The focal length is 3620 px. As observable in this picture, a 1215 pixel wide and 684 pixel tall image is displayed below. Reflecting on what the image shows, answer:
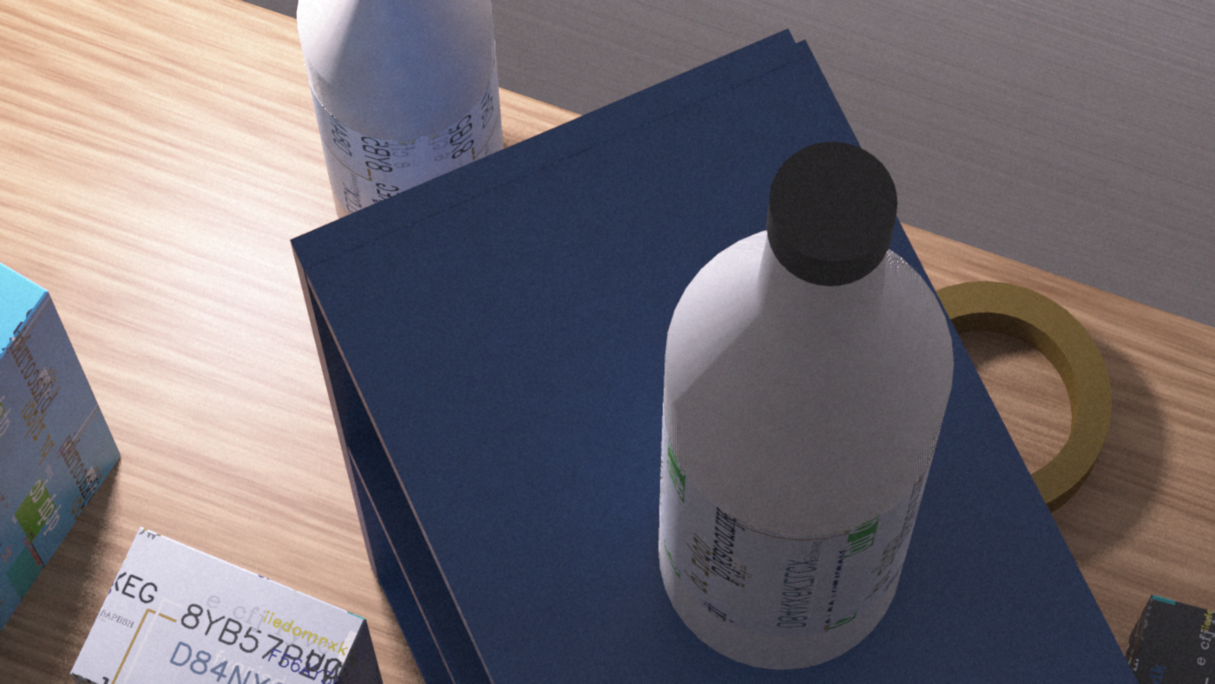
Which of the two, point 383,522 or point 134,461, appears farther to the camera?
point 134,461

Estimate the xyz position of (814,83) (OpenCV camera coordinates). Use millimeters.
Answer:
(68, -84, 1180)

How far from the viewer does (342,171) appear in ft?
4.89

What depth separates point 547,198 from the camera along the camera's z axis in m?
1.17

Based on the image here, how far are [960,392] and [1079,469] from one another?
382 millimetres

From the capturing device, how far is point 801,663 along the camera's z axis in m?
1.11

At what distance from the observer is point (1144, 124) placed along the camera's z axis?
189.2cm

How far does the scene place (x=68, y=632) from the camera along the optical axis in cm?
152.0

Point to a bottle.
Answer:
(800,420)

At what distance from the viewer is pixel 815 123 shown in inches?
46.28

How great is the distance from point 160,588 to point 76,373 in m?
0.11

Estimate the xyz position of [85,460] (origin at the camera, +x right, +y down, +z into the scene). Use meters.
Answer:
(-0.217, 0.049, 1.502)

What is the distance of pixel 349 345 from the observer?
45.33 inches

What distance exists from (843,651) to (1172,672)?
1.199 feet

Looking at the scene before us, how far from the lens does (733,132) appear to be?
1.18 m

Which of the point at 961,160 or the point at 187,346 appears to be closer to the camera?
the point at 187,346

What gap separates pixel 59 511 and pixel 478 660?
0.888 feet

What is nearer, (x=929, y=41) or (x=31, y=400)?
(x=31, y=400)
